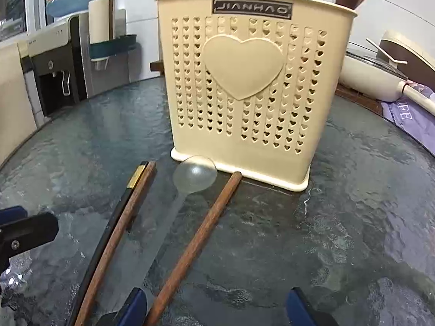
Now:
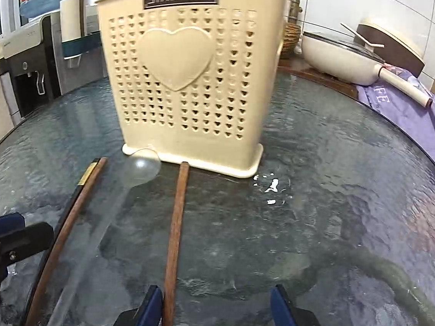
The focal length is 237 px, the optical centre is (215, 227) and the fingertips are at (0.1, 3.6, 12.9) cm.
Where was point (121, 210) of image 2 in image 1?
[177, 216]
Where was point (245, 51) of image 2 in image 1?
[313, 69]
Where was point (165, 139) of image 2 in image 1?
[220, 147]
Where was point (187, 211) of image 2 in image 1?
[242, 221]
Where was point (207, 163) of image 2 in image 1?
[261, 175]
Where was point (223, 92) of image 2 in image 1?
[287, 106]
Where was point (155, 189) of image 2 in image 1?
[210, 197]
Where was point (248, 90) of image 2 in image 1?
[312, 107]
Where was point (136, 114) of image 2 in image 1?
[191, 120]
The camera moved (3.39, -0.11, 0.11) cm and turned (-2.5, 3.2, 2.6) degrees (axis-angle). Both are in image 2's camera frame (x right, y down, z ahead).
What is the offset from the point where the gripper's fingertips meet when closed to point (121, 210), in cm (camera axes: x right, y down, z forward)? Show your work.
In image 1: (177, 216)
Lens distortion: too large to triangulate
Depth by eye ≈ 17.0 cm
Right of the camera ≈ -7.1 cm
Down from the camera ≈ -1.3 cm
From the fingertips = (right, down, depth) − fingertips = (-7.1, -1.3, 17.0) − (0.1, 3.6, 12.9) = (-7.2, -4.9, 4.1) cm
Would the fingertips close on that exact spot? no
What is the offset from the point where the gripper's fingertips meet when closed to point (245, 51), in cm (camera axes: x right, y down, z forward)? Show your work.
In image 1: (313, 69)
Lens distortion: too large to triangulate
Depth by eye ≈ 11.6 cm
Right of the camera ≈ 1.9 cm
Down from the camera ≈ -11.0 cm
From the fingertips = (right, down, depth) − fingertips = (1.9, -11.0, 11.6) − (0.1, 3.6, 12.9) = (1.8, -14.6, -1.3) cm
Would the fingertips close on that exact spot? no
